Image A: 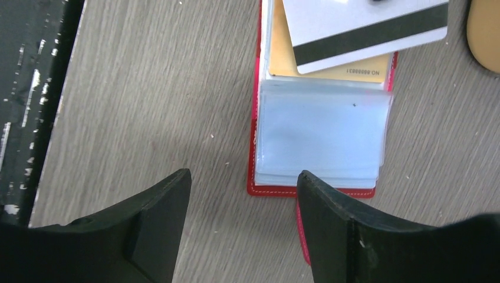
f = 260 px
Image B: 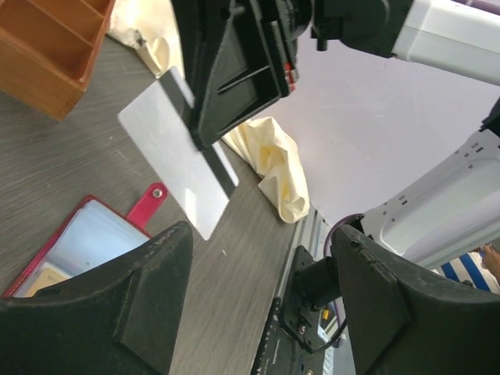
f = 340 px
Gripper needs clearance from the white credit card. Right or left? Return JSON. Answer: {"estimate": "right"}
